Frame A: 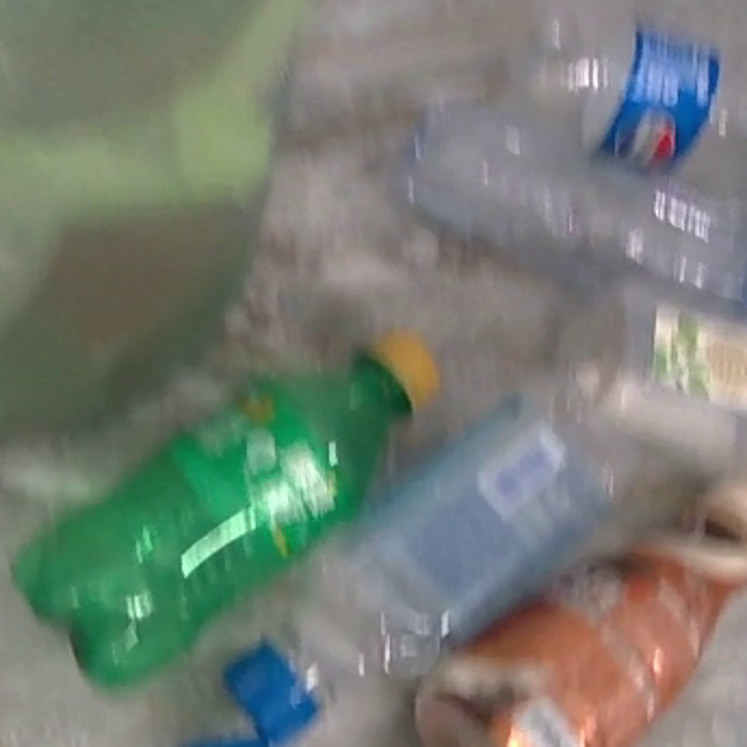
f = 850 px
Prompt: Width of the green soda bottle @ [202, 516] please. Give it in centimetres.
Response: 5 centimeters

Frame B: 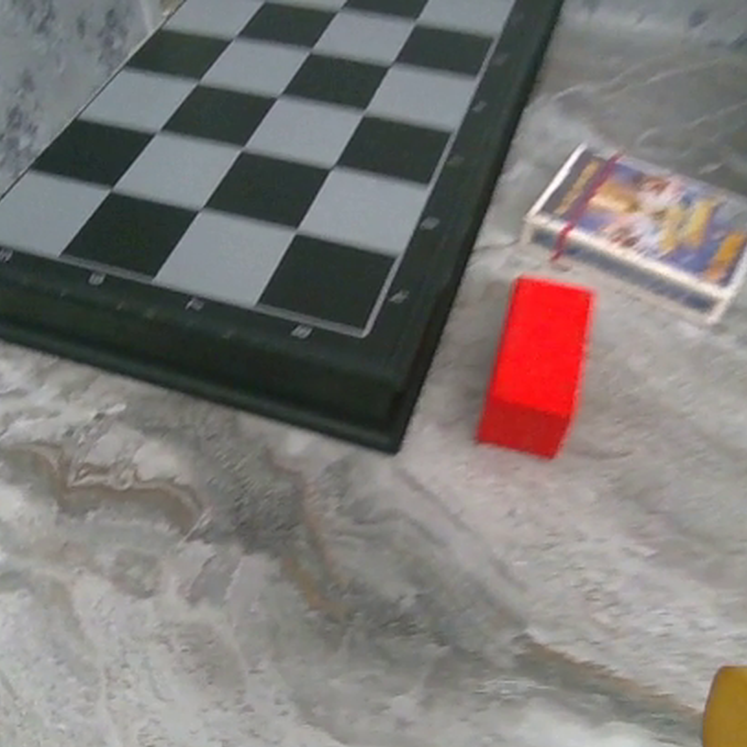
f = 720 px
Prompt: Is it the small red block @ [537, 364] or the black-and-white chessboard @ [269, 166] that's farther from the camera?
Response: the black-and-white chessboard

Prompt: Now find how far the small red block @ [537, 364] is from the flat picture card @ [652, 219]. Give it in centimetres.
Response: 11 centimeters

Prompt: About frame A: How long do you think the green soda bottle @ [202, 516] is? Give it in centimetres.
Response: 15 centimeters

